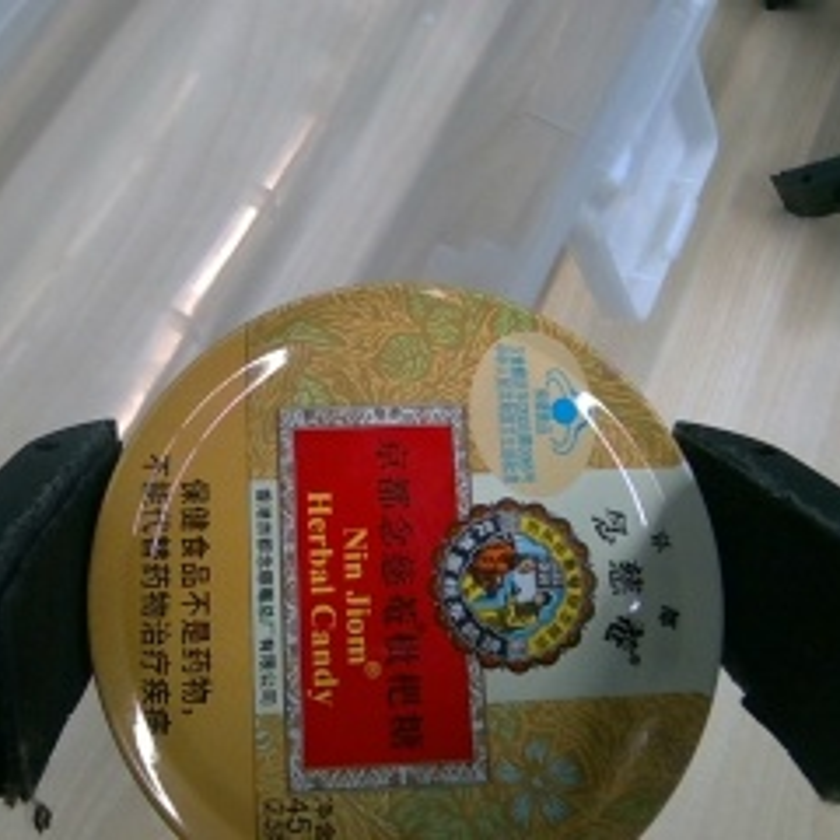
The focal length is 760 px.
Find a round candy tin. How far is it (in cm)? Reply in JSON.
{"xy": [404, 589], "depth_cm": 7.4}
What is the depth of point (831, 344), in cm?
26.8
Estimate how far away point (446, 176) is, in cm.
28.1
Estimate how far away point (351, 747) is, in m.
0.072
